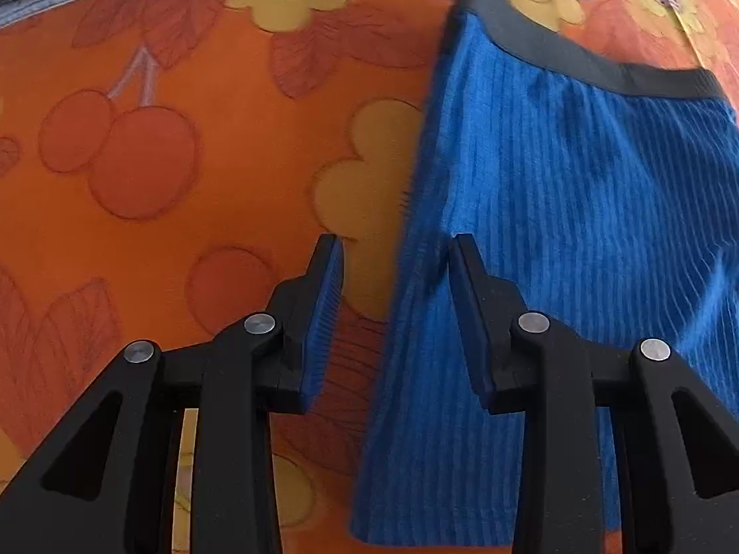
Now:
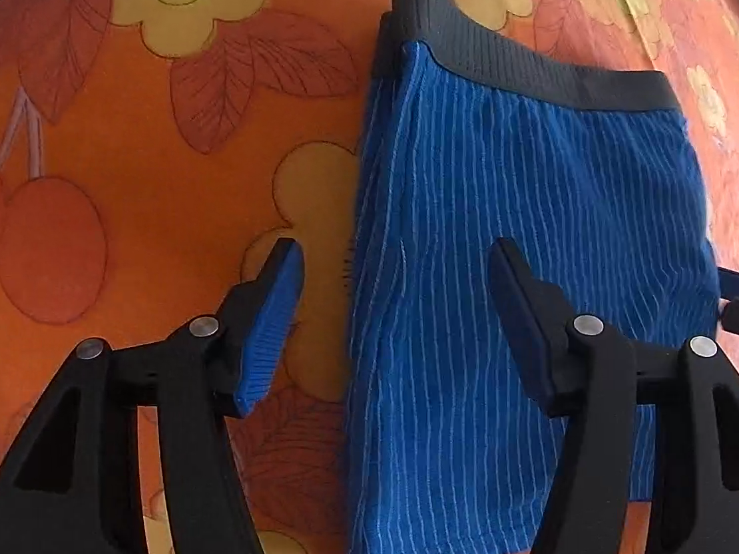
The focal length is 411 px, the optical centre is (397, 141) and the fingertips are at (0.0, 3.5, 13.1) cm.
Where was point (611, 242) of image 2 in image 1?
[660, 207]
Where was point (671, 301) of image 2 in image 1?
[725, 274]
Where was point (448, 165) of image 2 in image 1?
[500, 120]
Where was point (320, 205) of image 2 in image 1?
[387, 145]
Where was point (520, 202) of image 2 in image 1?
[568, 161]
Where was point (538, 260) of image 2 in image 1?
[586, 215]
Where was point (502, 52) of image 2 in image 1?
[552, 43]
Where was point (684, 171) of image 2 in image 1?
[731, 149]
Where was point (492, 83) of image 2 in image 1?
[543, 65]
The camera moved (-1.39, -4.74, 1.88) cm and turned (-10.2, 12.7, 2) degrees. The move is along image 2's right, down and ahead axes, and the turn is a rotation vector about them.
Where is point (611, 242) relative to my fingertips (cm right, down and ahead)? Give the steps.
In image 1: (660, 207)
Lens distortion: significant, but it mostly cancels in the depth
Without the rotation = (660, 207) rotated by (10.2, -12.7, -2) degrees = (545, 123)
Disparity in y = 123 - 242 = -119 px
Pixels from centre = 123 - 141 = -18 px
Depth = (focal length × move down - pixels from centre × move ahead) / disparity = (411 × (-4.74) - (-18) × 1.88) / (-119) = (-1948.14 - (-33.84)) / (-119) = -1914.3 / (-119) = 16.1 cm
Right of the camera ≈ 9.5 cm
Down from the camera ≈ 4.4 cm
Offset = (right, down, depth) - fingertips = (9.5, 4.4, 16.1) - (0.0, 3.5, 13.1) = (9.5, 0.9, 3.0) cm
Between the fingers? no
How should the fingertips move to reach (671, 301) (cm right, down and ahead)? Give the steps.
In image 1: (725, 274)
Lens distortion: too large to triangulate
Depth ≈ 14.5 cm
Right of the camera ≈ 12.4 cm
Down from the camera ≈ 7.2 cm
Offset = (right, down, depth) - fingertips = (12.4, 7.2, 14.5) - (0.0, 3.5, 13.1) = (12.4, 3.7, 1.4) cm
Between the fingers? no
